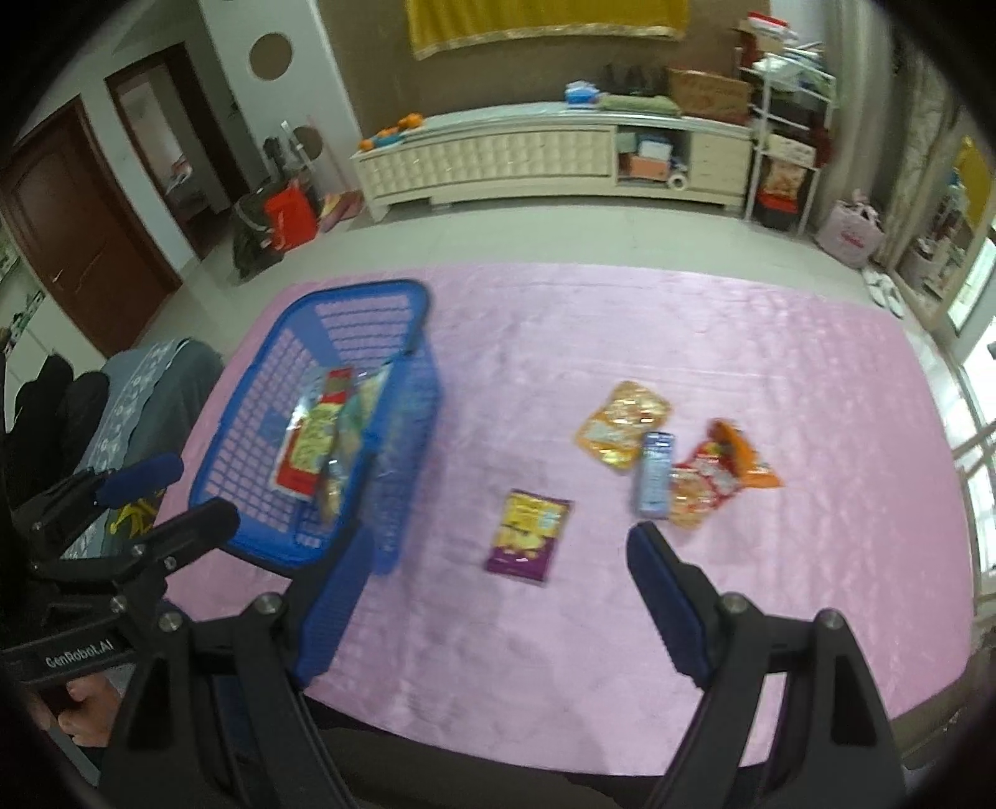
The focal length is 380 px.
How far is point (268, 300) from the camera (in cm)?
140.0
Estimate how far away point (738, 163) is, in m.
1.029
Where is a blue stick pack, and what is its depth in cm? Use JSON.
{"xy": [653, 473], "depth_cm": 29.5}
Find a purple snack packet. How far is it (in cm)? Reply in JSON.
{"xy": [527, 536], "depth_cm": 29.6}
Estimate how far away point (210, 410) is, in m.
0.461
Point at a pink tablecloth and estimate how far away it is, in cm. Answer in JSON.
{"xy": [685, 349], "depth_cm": 37.7}
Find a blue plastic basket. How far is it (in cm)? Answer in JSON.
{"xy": [411, 384], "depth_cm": 28.3}
